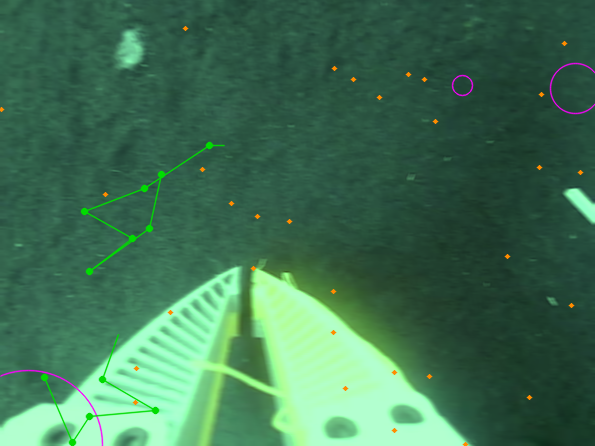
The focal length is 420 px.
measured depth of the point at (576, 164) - 0.14 m
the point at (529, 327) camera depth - 0.14 m
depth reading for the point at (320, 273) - 0.14 m
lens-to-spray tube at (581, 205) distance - 0.14 m
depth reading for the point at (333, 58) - 0.15 m
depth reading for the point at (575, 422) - 0.13 m
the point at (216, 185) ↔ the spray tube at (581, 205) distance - 0.12 m
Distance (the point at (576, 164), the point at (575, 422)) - 0.08 m
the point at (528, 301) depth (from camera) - 0.14 m
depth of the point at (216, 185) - 0.14 m
